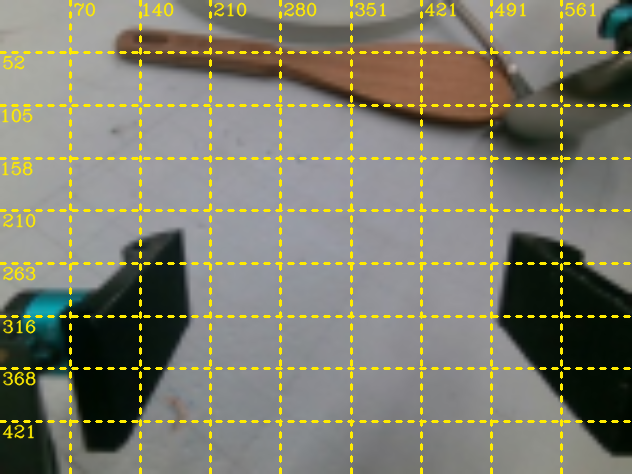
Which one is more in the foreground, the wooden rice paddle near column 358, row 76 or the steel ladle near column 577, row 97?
That's the steel ladle.
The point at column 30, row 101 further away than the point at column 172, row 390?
Yes
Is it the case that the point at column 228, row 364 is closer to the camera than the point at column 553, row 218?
Yes
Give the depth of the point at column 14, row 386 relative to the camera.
About 0.055 meters from the camera.
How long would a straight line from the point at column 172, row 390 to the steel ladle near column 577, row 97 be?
The distance is about 0.208 meters.
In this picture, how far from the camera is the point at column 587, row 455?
Close to 0.133 meters.
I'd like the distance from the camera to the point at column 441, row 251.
It's 0.176 meters away.
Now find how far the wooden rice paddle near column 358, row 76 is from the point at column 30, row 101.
Somewhere around 0.170 meters.
